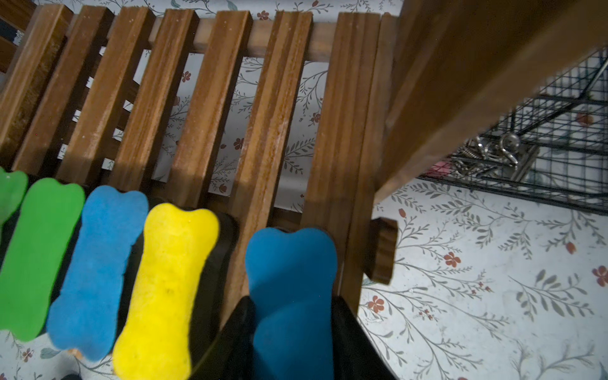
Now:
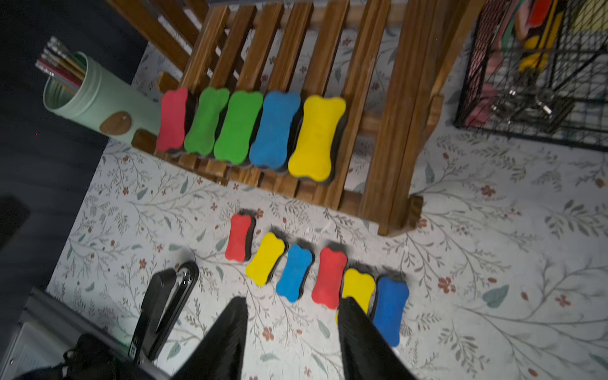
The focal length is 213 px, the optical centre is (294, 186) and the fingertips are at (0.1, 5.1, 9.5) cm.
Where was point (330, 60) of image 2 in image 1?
[217, 120]
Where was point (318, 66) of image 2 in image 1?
[198, 127]
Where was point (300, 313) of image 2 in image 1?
out of view
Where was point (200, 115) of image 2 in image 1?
out of view
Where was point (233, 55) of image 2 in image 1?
[67, 93]
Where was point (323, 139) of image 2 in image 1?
[176, 300]
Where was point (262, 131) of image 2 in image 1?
[75, 273]
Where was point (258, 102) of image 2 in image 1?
[76, 205]
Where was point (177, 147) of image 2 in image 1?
out of view
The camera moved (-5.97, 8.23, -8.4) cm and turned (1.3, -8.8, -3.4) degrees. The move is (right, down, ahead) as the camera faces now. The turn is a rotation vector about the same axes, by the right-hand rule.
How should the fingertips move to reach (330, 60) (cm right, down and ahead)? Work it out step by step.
In image 1: (217, 120)
Lens distortion: small
With the camera's turn undone = (217, 120) rotated by (-1.3, 8.8, 3.4) degrees = (256, 125)
Parallax in x = 256 − 330 = -74 px
Pixels from centre = 256 − 294 = -38 px
Depth = (focal length × move right − pixels from centre × move ahead) ÷ parallax = (213 × (-5.97) − (-38) × (-8.4)) ÷ (-74) = (-1271.61 − 319.2) ÷ (-74) = -1590.81 ÷ (-74) = 21.5 cm
Right of the camera ≈ 3.6 cm
Down from the camera ≈ -11.8 cm
From the fingertips = (right, down, depth) − fingertips = (3.6, -11.8, 21.5) − (0.1, 5.1, 9.5) = (3.5, -16.9, 12.0) cm
Between the fingers? no
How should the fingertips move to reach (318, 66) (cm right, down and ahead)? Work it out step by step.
In image 1: (198, 127)
Lens distortion: small
With the camera's turn undone = (198, 127) rotated by (-1.3, 8.8, 3.4) degrees = (239, 131)
Parallax in x = 239 − 318 = -79 px
Pixels from centre = 239 − 294 = -55 px
Depth = (focal length × move right − pixels from centre × move ahead) ÷ parallax = (213 × (-5.97) − (-55) × (-8.4)) ÷ (-79) = (-1271.61 − 462) ÷ (-79) = -1733.61 ÷ (-79) = 21.9 cm
Right of the camera ≈ 2.4 cm
Down from the camera ≈ -11.5 cm
From the fingertips = (right, down, depth) − fingertips = (2.4, -11.5, 21.9) − (0.1, 5.1, 9.5) = (2.3, -16.6, 12.4) cm
Between the fingers? no
